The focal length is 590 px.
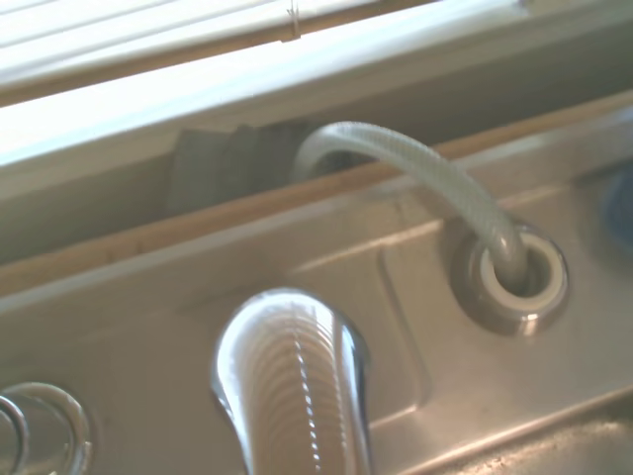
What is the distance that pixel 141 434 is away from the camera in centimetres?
23.6

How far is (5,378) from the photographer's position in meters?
0.234

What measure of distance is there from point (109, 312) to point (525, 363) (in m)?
0.171

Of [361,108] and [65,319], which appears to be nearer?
[65,319]

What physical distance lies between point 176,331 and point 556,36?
31.3cm

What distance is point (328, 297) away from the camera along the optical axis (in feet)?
0.813

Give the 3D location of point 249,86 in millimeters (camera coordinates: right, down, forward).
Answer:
(-46, -94, 363)

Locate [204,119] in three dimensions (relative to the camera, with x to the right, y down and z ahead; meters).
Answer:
(-0.075, -0.076, 0.370)

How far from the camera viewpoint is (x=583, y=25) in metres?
0.393

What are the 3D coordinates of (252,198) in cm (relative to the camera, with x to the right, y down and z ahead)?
(-3.5, -2.0, 28.3)

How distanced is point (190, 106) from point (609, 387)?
270mm

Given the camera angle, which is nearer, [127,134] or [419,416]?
[419,416]

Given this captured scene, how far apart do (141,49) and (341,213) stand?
153 mm

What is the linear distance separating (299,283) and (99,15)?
172 millimetres

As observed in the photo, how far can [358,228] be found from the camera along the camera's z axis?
25.4 centimetres

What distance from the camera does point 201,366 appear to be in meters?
0.241

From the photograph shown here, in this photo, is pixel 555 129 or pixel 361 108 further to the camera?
pixel 361 108

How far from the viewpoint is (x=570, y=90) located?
45.0 centimetres

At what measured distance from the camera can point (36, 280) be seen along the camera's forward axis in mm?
270

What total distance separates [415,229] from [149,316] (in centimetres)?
11.7

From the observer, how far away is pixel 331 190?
11.16 inches
